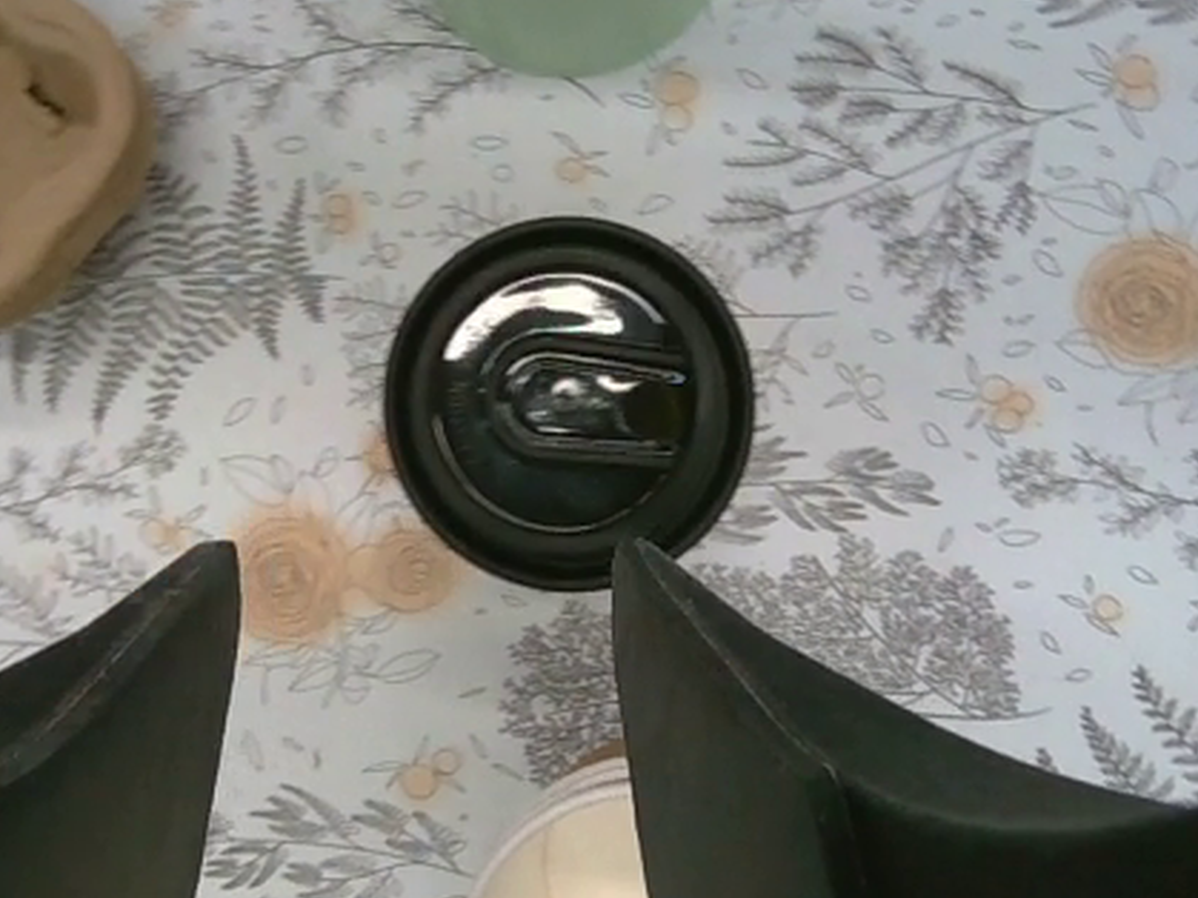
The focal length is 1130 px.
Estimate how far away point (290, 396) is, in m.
0.374
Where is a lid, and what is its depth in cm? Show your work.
Pixel: (567, 367)
Opposite edges: (401, 478), (733, 324)
Span in the image = sqrt((733 - 401)^2 + (478 - 324)^2) = 366 px
Physical span ≈ 8.5 cm
Depth = focal length * physical span / span in the image = 1130 * 8.5 / 366 = 26.2 cm
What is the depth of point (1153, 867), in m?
0.042
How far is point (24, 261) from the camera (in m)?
0.323
